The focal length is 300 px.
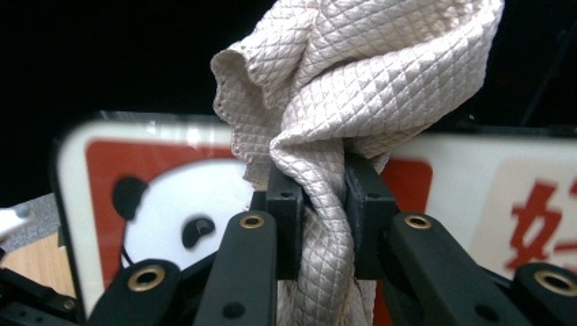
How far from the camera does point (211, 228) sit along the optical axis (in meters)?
0.13

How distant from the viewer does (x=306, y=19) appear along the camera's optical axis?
0.08 meters

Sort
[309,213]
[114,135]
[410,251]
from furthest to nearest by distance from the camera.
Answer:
1. [114,135]
2. [309,213]
3. [410,251]

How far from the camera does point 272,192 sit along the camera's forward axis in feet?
0.26

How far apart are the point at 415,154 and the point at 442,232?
0.214ft

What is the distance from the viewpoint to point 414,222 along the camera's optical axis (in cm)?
7.2

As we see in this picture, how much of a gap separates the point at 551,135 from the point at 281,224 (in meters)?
0.12

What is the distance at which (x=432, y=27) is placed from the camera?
0.07m

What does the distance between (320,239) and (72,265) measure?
0.418ft

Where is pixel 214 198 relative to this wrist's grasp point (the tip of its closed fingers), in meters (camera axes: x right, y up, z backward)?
(-0.041, -0.009, -0.015)

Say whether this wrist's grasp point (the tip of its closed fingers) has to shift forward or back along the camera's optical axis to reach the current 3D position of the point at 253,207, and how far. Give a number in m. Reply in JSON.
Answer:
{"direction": "back", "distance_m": 0.026}

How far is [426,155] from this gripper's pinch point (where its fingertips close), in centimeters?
5.2

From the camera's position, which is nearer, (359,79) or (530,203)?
(359,79)

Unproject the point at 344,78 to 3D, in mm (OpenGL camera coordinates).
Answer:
(15, 22, -78)

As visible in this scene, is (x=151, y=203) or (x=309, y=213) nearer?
(x=309, y=213)

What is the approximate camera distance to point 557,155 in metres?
0.12

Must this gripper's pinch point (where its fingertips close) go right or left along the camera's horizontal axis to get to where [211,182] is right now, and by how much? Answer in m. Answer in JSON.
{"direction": "left", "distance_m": 0.041}

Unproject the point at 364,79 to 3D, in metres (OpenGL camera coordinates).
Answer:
(0.019, 0.021, -0.076)

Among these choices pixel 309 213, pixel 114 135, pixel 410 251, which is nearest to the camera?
pixel 410 251

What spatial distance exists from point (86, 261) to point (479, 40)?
173 mm

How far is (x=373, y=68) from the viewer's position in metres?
0.07

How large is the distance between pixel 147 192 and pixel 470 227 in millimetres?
142

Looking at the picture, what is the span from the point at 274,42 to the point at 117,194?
0.10 meters

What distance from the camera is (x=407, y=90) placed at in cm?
7.5

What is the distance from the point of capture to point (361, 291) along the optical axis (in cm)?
8.7

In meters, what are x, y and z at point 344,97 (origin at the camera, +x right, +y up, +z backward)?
(0.015, 0.017, -0.077)
